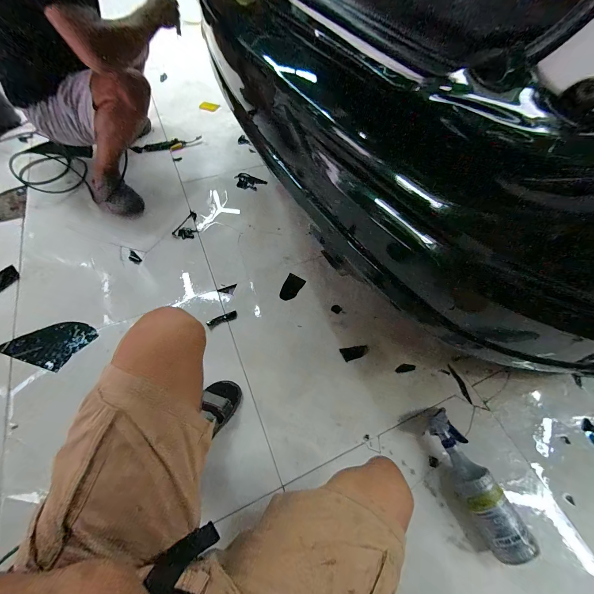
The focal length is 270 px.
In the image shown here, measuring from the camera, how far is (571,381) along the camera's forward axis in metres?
0.782

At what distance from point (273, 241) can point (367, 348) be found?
0.555m

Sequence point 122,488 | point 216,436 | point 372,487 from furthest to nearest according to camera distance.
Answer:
point 216,436 > point 372,487 > point 122,488

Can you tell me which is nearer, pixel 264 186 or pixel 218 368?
pixel 218 368

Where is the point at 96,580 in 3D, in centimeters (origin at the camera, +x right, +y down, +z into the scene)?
(-13.0, 18.4, 17.2)

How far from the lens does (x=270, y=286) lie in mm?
921

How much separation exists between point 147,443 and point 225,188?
1102mm

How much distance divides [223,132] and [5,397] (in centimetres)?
135.4

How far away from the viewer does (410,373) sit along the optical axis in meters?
0.788

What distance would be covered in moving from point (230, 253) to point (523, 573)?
1.168m

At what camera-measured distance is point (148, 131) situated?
1.300 meters

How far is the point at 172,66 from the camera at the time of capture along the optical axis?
1.666 meters

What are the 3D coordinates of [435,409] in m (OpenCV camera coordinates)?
(0.378, 0.309, 0.726)

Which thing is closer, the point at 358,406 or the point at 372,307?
the point at 358,406

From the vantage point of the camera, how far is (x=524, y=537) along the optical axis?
541 millimetres

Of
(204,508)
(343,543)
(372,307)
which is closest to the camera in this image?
(343,543)

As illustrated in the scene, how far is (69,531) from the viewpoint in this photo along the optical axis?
0.867 feet

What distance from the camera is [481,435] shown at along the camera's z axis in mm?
718

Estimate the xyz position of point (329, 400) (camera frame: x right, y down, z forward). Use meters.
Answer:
(0.089, 0.285, 0.728)

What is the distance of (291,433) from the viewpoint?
0.691 m

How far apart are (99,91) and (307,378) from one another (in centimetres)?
108.9

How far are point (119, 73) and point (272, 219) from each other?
2.068 feet

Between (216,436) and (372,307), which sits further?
(372,307)
